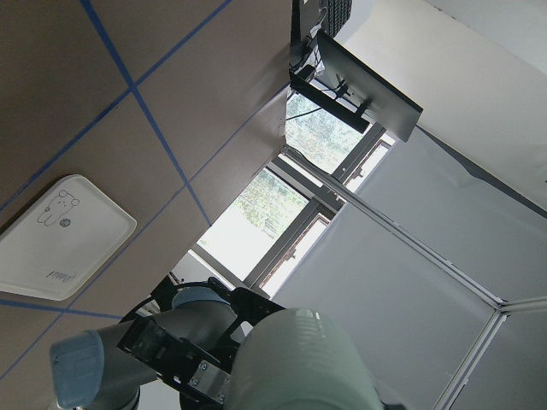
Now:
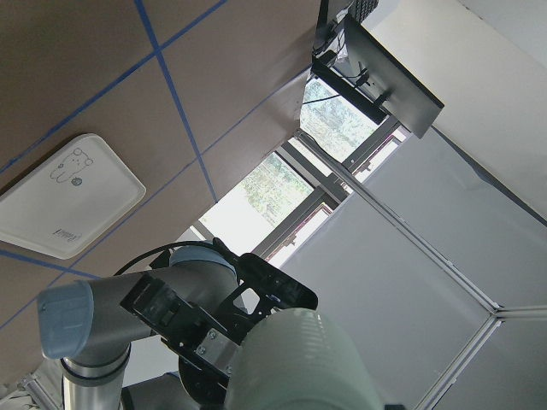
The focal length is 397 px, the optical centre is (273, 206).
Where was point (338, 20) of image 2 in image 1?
[312, 36]
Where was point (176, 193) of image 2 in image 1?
[168, 221]
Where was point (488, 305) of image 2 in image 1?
[491, 301]
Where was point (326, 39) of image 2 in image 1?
[303, 55]
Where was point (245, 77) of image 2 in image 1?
[225, 101]
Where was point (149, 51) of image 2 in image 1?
[124, 89]
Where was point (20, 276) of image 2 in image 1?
[18, 322]
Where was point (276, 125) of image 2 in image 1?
[262, 144]
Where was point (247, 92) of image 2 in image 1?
[228, 116]
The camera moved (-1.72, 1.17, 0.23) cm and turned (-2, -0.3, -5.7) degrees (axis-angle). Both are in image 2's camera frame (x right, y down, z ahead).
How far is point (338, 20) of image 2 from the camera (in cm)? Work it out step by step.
In image 1: (312, 36)
Lens distortion: small
With the camera's turn undone = (312, 36) rotated by (2, 0.3, 5.7) degrees = (332, 24)
Shift in x = 332 - 338 = -6 px, too small to triangulate
Depth by eye ≈ 116.4 cm
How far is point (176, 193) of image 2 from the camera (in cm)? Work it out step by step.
In image 1: (168, 221)
Lens distortion: small
With the camera's turn undone = (168, 221) rotated by (2, 0.3, 5.7) degrees = (170, 197)
Shift in x = 170 - 176 = -6 px, too small to triangulate
Depth by eye ≈ 104.3 cm
